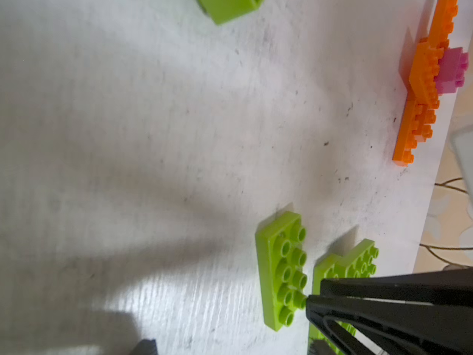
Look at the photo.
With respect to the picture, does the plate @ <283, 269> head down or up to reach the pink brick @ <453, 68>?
up
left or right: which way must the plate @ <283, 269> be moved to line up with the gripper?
left
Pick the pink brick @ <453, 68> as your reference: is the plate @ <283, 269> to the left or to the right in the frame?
left
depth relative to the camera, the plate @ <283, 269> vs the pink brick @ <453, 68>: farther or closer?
closer
